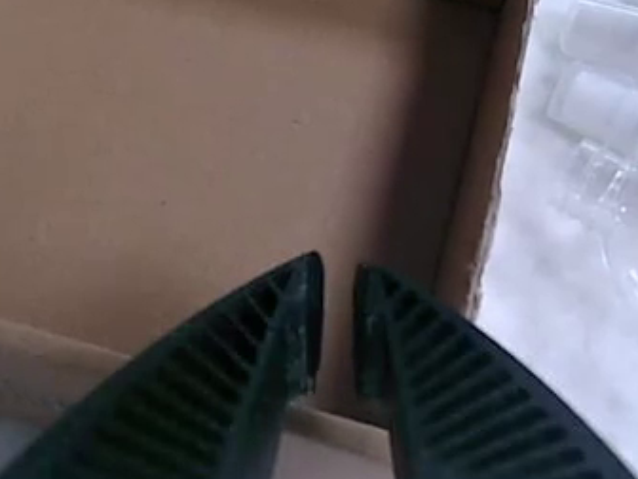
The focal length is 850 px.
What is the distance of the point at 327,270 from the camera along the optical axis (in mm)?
206

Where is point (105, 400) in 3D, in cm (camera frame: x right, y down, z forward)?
(-2.4, 1.8, 10.3)

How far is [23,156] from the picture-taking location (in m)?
0.220

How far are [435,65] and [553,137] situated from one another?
0.038 metres

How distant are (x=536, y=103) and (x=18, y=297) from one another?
14.1cm

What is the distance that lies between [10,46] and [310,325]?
147mm

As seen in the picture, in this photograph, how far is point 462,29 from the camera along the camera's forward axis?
24.2 centimetres

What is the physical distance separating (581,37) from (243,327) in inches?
6.17

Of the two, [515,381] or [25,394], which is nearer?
[515,381]

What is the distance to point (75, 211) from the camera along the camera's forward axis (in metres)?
0.213

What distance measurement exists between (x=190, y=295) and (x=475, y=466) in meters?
0.121

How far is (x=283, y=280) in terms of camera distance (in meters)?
0.136

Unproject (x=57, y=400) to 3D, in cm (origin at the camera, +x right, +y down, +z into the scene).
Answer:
(-4.5, 2.7, 15.5)

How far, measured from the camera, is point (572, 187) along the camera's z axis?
8.64 inches

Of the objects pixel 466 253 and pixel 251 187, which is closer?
pixel 466 253

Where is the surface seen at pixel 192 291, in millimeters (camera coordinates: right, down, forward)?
(-29, 12, 204)

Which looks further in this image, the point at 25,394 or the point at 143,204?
the point at 143,204

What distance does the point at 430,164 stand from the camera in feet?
0.723

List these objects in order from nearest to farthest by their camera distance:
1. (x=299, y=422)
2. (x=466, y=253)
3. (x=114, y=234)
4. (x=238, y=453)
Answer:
(x=238, y=453) < (x=299, y=422) < (x=466, y=253) < (x=114, y=234)

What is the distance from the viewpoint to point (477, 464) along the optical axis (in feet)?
0.304

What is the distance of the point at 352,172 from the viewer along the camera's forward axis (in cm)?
21.9

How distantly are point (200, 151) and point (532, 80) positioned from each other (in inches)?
3.72

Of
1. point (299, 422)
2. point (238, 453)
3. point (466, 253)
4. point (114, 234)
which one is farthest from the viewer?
point (114, 234)
